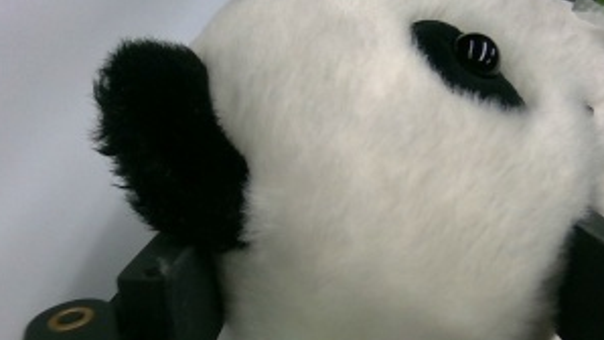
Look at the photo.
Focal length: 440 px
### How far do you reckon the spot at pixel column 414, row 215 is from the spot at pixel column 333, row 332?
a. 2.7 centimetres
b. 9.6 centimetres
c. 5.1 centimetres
a

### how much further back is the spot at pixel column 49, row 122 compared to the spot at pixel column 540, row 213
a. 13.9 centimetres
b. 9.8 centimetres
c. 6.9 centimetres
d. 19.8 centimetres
a

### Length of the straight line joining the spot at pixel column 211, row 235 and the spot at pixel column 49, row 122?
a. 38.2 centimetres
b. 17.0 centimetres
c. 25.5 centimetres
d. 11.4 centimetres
b

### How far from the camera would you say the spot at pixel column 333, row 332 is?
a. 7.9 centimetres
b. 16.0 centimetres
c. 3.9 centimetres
a

